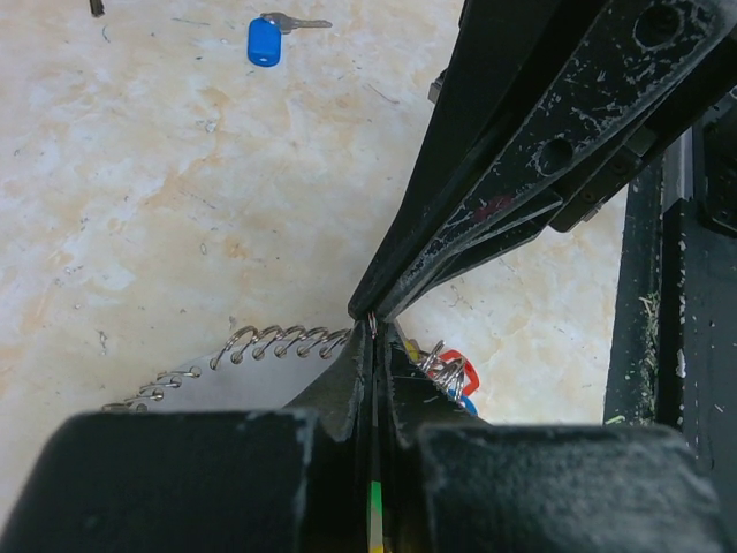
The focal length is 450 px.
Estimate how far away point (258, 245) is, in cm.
23.2
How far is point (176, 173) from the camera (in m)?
0.243
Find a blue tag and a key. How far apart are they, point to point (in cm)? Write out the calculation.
Blue tag: at (265, 35), depth ~ 30.9 cm
Key: at (288, 23), depth ~ 32.9 cm
Gap in the image plane ~ 2.3 cm
Depth gap = 32.9 - 30.9 = 2.0 cm
Distance = sqrt(gap in the image plane**2 + depth gap**2) = sqrt(2.3**2 + 2.0**2) = 3.0 cm
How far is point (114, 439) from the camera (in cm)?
3.3
